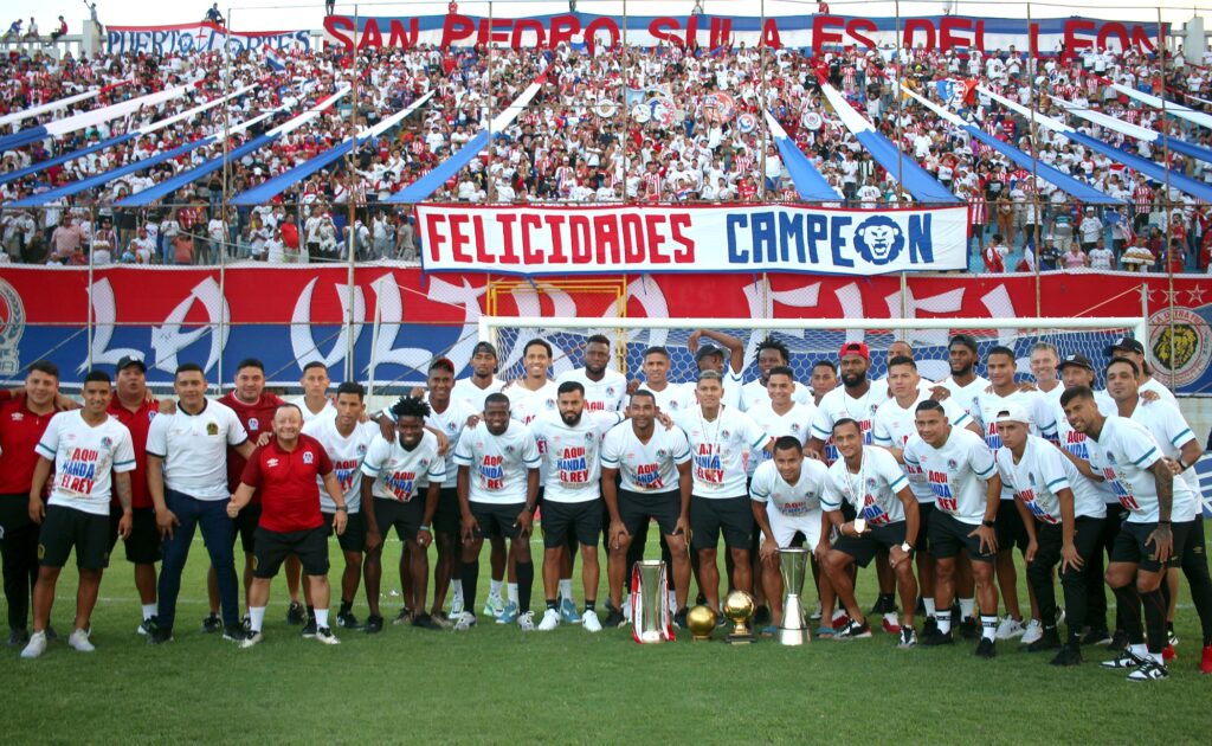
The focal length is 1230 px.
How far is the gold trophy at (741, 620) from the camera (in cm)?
869.5
